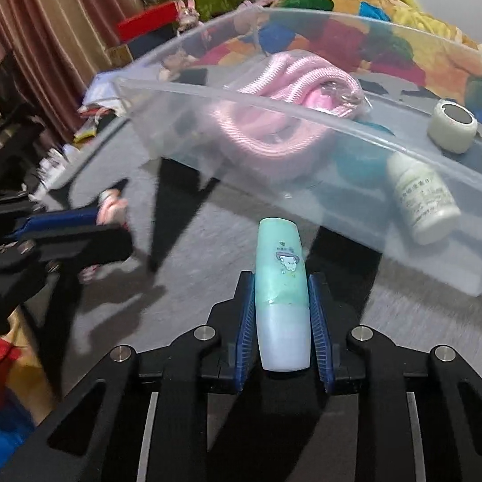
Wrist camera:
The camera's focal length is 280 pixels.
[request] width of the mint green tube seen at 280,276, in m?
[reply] about 0.02 meters
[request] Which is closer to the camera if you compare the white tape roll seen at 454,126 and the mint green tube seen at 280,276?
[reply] the mint green tube
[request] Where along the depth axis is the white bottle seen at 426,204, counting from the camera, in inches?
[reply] about 4 inches
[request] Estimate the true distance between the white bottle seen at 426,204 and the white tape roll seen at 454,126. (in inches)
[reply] about 4 inches
